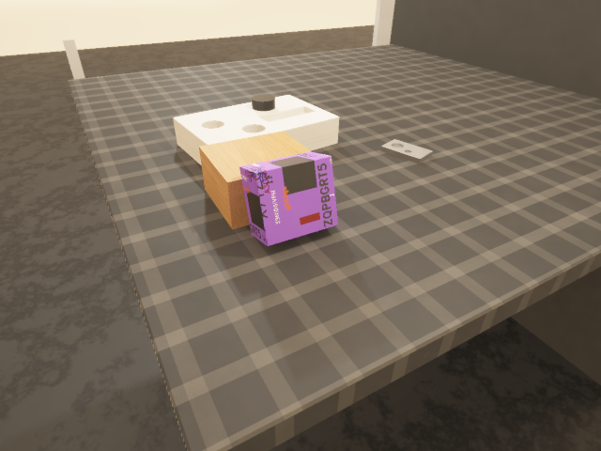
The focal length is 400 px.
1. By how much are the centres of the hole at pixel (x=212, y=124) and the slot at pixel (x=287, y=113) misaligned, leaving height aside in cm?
11.4cm
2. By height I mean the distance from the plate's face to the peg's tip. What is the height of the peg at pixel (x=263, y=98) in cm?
1.5cm
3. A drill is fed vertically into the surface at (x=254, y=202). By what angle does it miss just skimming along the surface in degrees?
0°
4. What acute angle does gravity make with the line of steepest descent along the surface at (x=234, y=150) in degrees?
90°
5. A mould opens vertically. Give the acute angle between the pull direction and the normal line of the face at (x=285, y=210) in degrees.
74°
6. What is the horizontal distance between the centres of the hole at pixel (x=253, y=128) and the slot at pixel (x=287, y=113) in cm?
7.6cm
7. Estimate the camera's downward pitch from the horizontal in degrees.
34°
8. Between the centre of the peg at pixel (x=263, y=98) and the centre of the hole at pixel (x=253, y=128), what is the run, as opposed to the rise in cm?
9.0cm
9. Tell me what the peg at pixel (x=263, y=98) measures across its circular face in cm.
3.6cm
